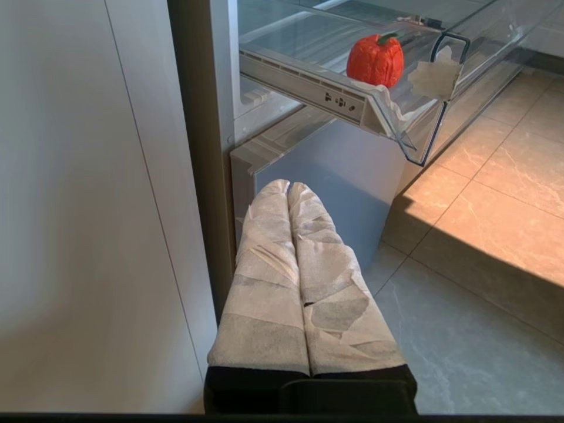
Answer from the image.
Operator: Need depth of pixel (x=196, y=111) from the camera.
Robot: around 0.51 meters
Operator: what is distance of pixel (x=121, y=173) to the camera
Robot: around 0.44 meters
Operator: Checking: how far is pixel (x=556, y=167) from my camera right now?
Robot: around 1.91 meters
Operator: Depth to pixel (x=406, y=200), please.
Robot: around 1.71 meters
